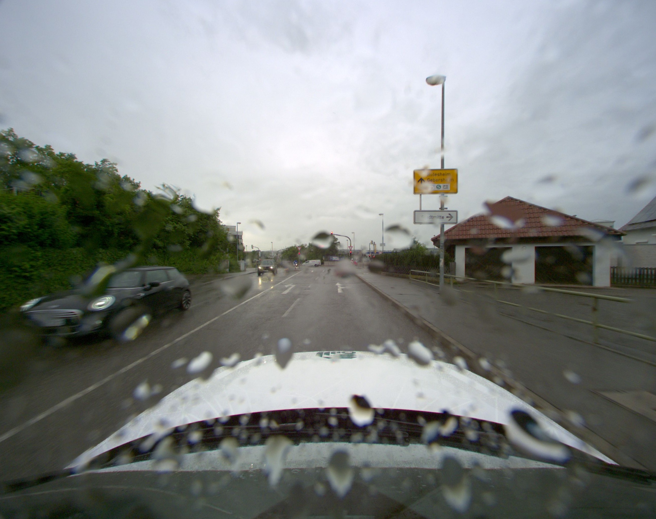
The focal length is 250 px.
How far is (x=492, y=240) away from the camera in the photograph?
47.8 ft

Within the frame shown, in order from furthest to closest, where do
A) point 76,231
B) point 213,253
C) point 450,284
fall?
point 213,253 → point 450,284 → point 76,231

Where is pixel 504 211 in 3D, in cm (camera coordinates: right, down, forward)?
(1054, -282, 1503)

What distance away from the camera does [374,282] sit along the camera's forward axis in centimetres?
1378

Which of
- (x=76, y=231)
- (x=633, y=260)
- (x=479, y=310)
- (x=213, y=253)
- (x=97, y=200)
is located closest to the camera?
(x=479, y=310)

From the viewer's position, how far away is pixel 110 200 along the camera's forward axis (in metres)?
11.0

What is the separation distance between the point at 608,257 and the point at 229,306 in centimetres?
1817

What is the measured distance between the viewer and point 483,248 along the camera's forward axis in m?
15.2

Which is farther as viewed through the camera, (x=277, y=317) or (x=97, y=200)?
(x=97, y=200)

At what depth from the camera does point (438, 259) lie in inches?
574

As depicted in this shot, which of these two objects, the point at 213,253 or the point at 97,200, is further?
the point at 213,253

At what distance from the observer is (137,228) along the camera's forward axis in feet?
38.3

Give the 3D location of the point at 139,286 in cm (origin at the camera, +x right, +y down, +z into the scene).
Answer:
(-467, 69, 594)

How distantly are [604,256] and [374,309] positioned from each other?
13.9 meters

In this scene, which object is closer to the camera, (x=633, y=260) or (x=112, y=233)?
(x=112, y=233)

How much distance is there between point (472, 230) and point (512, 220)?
2.18 metres

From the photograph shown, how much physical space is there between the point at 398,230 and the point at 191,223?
1411 centimetres

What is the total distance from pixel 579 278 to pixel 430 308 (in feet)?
41.3

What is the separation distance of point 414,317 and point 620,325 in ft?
14.2

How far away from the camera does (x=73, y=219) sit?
9.19m

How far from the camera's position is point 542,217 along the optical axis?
46.0 ft

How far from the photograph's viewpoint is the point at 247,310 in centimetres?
745

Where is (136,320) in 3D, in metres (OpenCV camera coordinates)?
(-4.49, 1.41, 5.62)
